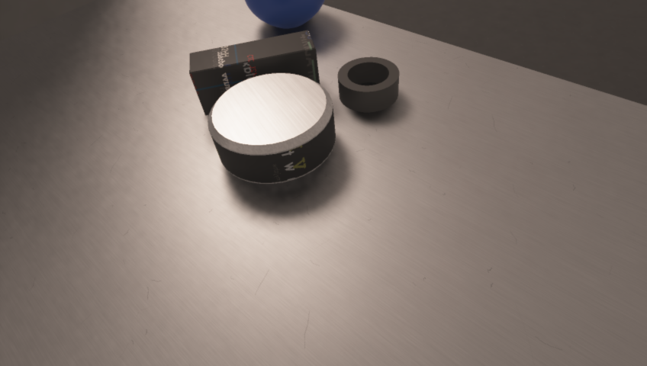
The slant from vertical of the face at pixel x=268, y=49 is 90 degrees.
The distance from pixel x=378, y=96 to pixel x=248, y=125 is 0.102 m.
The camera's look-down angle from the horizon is 47 degrees.
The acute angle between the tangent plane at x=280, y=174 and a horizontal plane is 90 degrees.
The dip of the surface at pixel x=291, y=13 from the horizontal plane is 72 degrees.
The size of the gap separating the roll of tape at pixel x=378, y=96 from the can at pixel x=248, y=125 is 0.021 m.
